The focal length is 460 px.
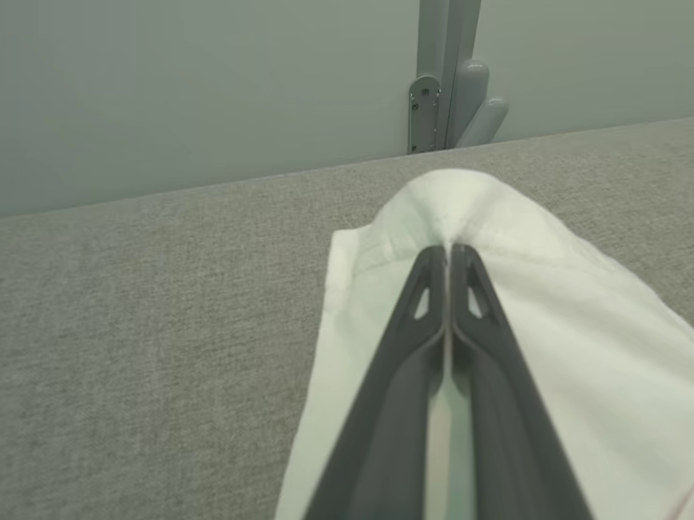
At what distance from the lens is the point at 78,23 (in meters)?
0.403

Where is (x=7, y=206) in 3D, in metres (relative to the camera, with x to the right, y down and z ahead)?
(-0.349, -0.057, 0.534)

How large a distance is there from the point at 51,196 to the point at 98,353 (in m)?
0.442

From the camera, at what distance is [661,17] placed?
0.442 m

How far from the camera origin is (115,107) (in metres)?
0.466

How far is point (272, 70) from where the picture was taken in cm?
45.0

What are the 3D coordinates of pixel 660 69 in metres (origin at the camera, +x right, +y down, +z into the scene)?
(0.388, -0.239, 0.494)

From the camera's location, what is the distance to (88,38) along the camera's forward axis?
0.412 metres

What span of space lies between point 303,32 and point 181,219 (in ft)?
0.942

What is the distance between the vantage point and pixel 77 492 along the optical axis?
139 mm

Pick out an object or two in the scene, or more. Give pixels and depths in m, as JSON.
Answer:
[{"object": "metal post", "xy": [448, 27], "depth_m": 0.432}]

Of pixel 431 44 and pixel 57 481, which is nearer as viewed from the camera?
pixel 57 481

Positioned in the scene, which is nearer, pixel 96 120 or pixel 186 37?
pixel 186 37

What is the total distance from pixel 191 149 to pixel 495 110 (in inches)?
13.47

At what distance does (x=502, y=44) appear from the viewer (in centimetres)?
45.9

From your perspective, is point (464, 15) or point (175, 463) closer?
point (175, 463)

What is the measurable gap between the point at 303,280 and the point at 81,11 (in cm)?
35.9

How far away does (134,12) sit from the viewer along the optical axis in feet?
1.309
